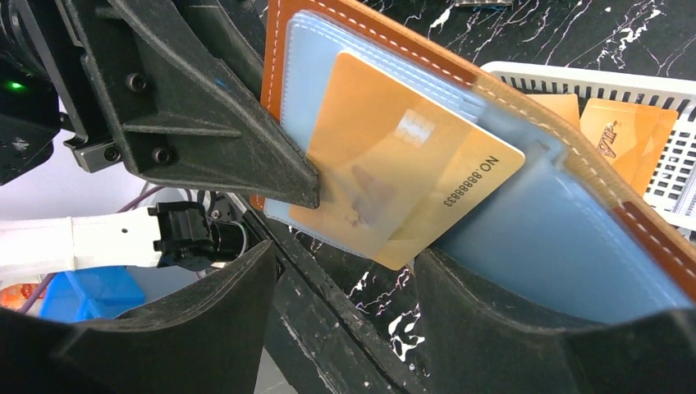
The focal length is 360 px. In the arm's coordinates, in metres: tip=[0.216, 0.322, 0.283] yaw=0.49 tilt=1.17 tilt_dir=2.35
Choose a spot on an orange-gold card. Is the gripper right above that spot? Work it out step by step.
Orange-gold card: at (390, 139)
Where the gripper would land: (344, 246)
Error right in the image ≈ 0.043 m
Error up in the image ≈ 0.023 m
Image right, in the arm's axes = (cos(yaw), sin(yaw)) = (cos(0.49), sin(0.49)) = (0.882, 0.471)
Image up, in the arm's axes = (-sin(yaw), cos(yaw)) = (-0.471, 0.882)
Move = error right × image right + error up × image up = 0.043 × (0.882, 0.471) + 0.023 × (-0.471, 0.882) = (0.027, 0.041) m
Goal = tip + move = (0.216, 0.322) + (0.027, 0.041) = (0.243, 0.363) m
Length of the move = √(0.027² + 0.041²) = 0.049 m
Lined up (within 0.02 m)? 0.049 ≥ 0.02, so no
